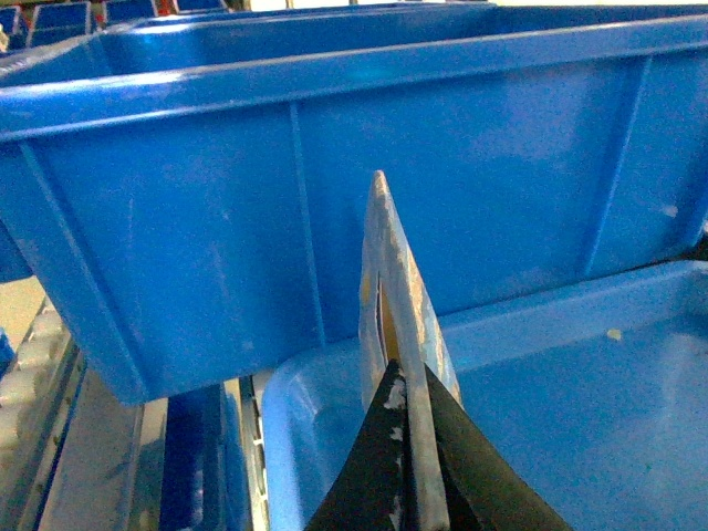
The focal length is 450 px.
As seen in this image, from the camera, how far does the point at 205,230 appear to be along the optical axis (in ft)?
0.673

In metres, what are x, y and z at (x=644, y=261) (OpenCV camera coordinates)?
(0.212, -0.010, 0.335)

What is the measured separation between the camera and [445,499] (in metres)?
0.066

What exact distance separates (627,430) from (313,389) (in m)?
0.176

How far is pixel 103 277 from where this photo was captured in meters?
0.202

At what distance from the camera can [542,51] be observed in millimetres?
209

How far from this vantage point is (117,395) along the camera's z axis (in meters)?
0.240

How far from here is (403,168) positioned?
0.726 feet

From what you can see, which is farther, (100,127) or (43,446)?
(43,446)

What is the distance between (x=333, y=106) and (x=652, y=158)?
0.688 feet

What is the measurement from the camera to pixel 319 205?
0.708ft

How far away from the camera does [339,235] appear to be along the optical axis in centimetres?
22.9

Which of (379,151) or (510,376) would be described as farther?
(510,376)

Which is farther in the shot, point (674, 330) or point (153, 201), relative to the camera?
point (674, 330)

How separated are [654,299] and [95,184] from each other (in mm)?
338

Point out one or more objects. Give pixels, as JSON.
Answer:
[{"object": "bag", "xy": [388, 278]}]

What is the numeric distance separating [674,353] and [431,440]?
0.287 meters

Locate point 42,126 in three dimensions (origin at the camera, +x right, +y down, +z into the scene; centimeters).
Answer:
(-11.5, -5.3, 15.9)
